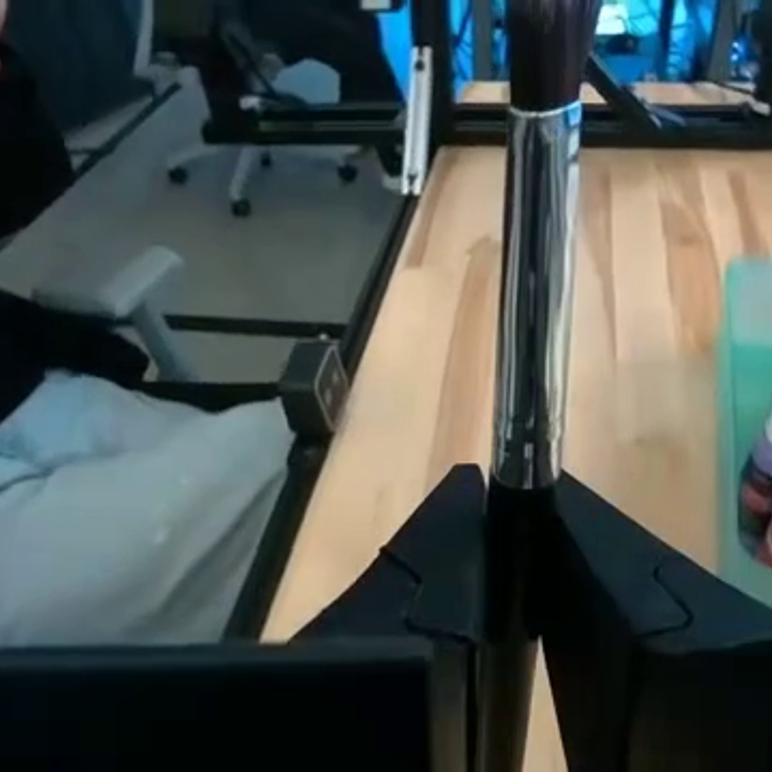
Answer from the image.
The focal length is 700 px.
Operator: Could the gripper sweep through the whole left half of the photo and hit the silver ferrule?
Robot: No.
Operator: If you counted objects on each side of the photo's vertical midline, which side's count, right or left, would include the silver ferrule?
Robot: Right.
